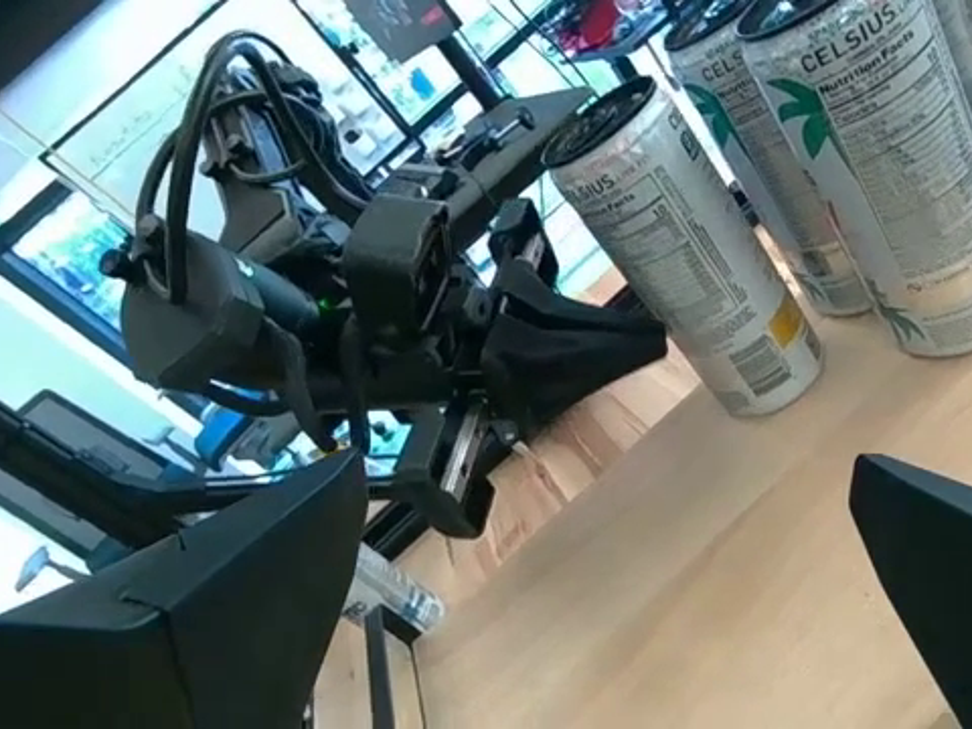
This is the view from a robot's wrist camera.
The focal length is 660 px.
Prompt: Sweeping upward from the bottom border of the picture, would the can seen at column 624, row 158 be reached after the canned beverage seen at column 701, row 43?
Response: no

Prompt: For the canned beverage seen at column 701, row 43 to switch to the other side of the gripper, must it move right or left in the camera's view?
Response: left

